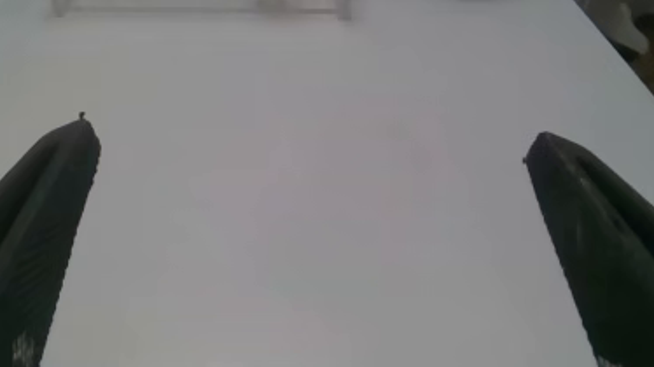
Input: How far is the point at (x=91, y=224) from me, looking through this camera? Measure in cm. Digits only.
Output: 28.1
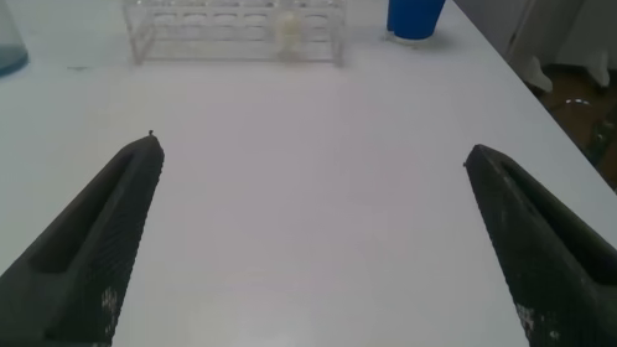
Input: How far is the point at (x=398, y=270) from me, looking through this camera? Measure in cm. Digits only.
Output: 26.5
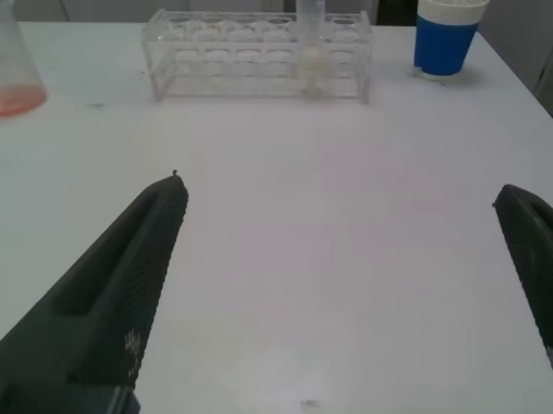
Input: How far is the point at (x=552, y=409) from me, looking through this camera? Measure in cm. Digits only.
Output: 20.2
